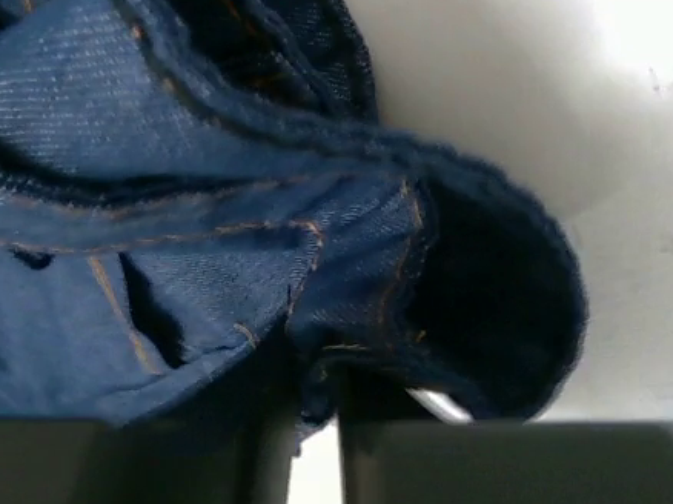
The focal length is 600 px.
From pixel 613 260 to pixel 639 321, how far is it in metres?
0.01

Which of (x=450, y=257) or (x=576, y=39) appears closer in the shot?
(x=576, y=39)

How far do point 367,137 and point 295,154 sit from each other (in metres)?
0.01

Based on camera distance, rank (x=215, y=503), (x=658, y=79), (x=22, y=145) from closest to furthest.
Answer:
(x=215, y=503), (x=658, y=79), (x=22, y=145)

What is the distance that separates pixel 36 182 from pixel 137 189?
0.056 ft

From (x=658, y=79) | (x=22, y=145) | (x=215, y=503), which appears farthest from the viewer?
(x=22, y=145)

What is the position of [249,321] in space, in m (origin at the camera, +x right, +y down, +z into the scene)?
(-0.020, 0.016, 0.143)

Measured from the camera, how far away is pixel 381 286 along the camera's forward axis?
0.343ft

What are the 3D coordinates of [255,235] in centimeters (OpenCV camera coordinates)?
(-1.6, -0.3, 12.2)

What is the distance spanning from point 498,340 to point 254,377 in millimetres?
45

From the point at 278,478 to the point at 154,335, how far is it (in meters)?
0.10

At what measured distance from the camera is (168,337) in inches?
6.49

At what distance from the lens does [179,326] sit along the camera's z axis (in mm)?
159

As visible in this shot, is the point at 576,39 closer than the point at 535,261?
Yes

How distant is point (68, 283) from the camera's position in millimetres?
172

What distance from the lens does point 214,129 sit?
8.8 centimetres

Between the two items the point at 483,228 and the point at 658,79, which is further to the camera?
the point at 483,228

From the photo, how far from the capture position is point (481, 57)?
8.8 cm

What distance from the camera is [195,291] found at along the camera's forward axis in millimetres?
145

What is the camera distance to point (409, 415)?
80mm

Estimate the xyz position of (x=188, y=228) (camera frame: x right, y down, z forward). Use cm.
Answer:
(-2.5, -0.4, 10.3)

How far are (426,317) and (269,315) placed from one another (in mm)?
41

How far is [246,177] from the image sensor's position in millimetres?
96
